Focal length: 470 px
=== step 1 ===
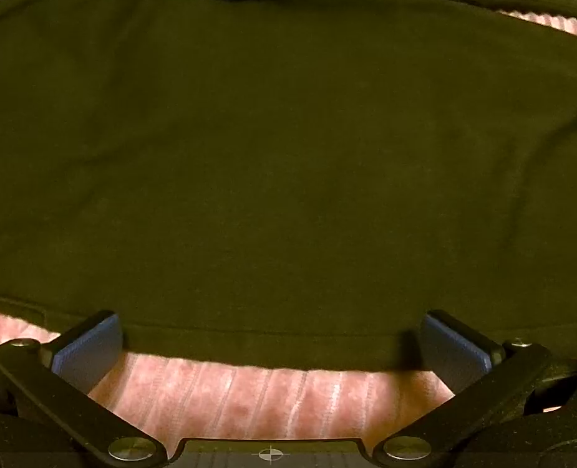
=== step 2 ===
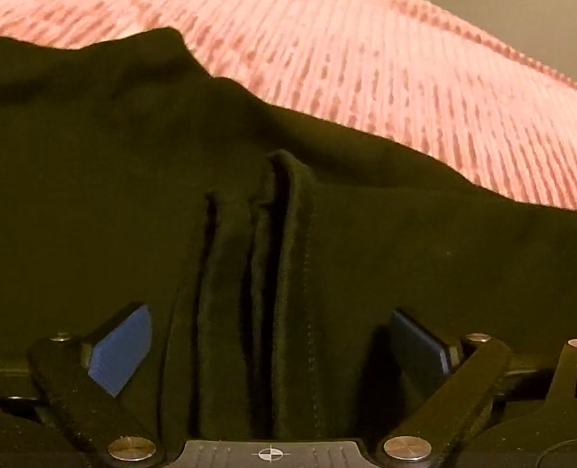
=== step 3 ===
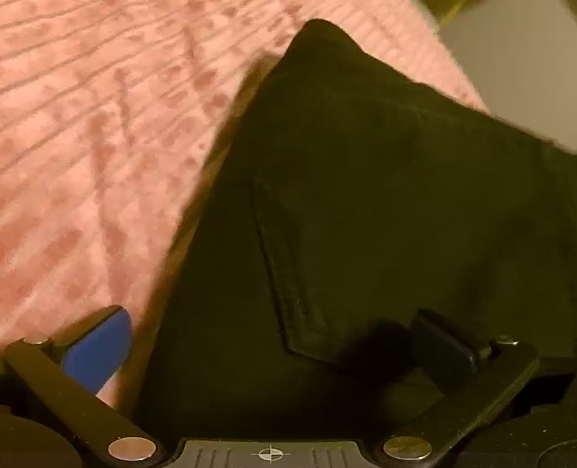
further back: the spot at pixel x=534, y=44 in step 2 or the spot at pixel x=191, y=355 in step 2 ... the spot at pixel x=534, y=44 in step 2
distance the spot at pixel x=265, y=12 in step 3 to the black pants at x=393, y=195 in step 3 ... 20.9 centimeters
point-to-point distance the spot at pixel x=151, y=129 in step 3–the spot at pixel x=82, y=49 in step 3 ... 5.6 centimeters
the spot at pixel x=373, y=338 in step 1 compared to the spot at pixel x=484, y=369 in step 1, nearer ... the spot at pixel x=484, y=369 in step 1
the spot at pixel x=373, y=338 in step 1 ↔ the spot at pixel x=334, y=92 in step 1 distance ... 12.2 centimeters
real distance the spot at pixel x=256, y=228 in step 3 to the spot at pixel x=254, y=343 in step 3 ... 4.8 centimeters
